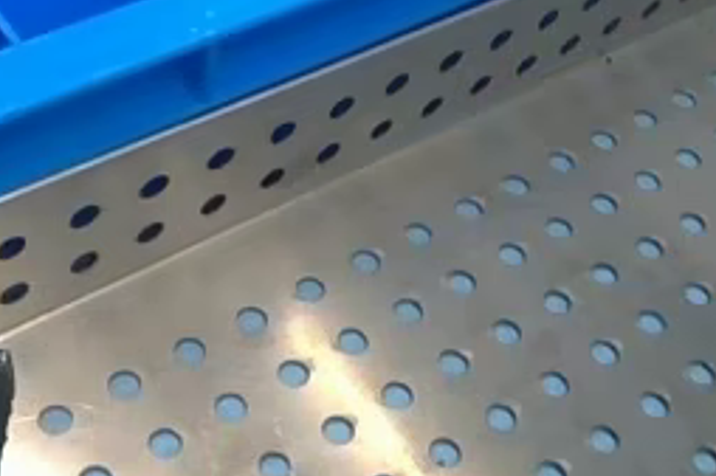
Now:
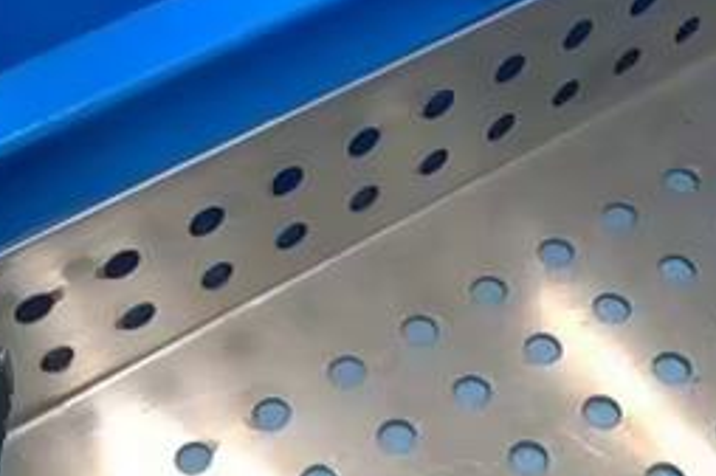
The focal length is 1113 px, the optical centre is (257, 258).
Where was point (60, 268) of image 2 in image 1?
out of view
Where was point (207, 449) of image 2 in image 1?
out of view
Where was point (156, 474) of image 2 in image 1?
out of view
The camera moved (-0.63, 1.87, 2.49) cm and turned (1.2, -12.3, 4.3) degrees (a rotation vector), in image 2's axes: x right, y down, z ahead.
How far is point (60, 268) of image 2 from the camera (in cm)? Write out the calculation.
Same point in image 1: out of view, so can't triangulate
Depth ≈ 18.8 cm
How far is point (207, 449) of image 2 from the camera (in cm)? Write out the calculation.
Same point in image 1: out of view, so can't triangulate
Depth ≈ 20.8 cm
